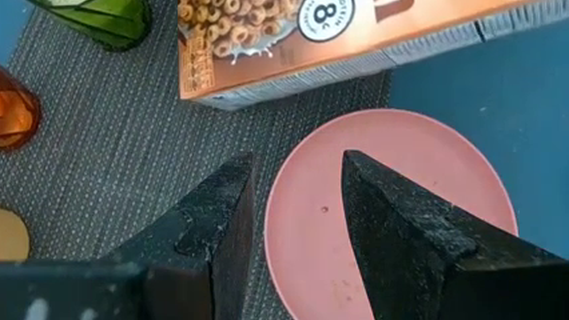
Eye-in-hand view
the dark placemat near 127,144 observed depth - 38.4 centimeters.
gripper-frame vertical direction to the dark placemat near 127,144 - Down.
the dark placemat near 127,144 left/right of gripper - Left.
